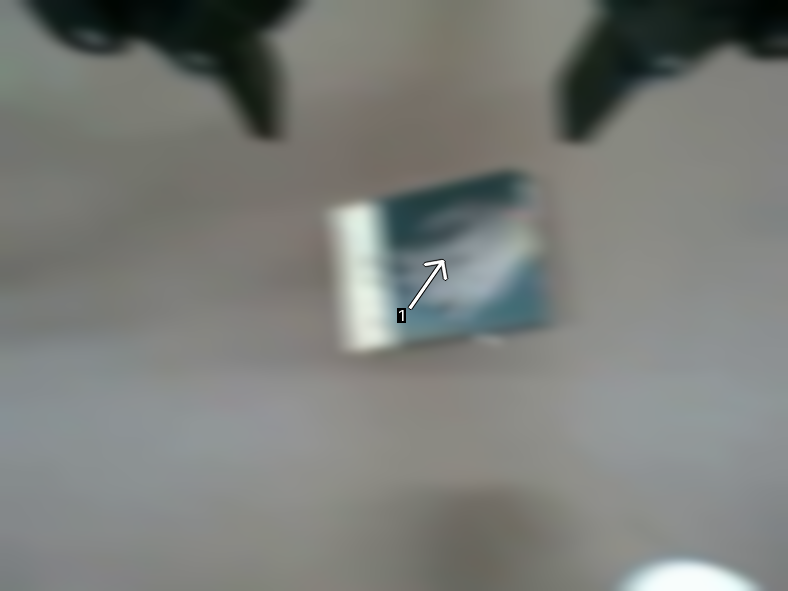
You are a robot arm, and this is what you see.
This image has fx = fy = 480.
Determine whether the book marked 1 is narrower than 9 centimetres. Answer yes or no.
no
